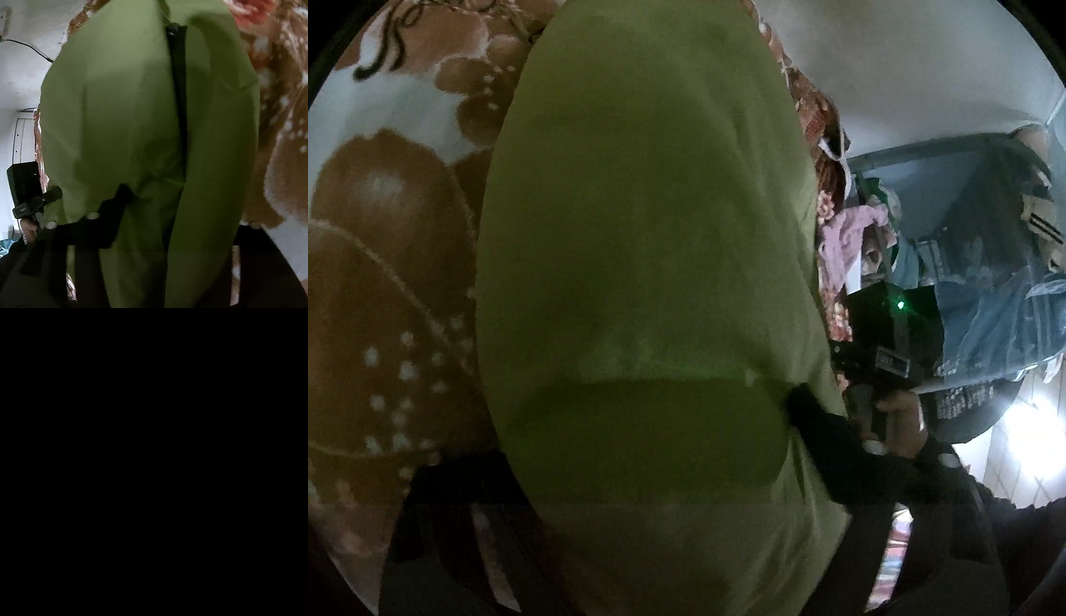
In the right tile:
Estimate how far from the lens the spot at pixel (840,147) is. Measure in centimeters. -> Somewhere near 64 cm.
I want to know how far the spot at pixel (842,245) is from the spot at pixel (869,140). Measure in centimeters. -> Estimated: 44 cm.
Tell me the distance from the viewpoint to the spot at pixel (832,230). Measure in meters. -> Close to 0.71 m.
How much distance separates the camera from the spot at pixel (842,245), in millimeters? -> Somewhere near 756 mm.
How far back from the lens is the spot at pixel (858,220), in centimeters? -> I'd say 75 cm.
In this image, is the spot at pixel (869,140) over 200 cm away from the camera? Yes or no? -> no
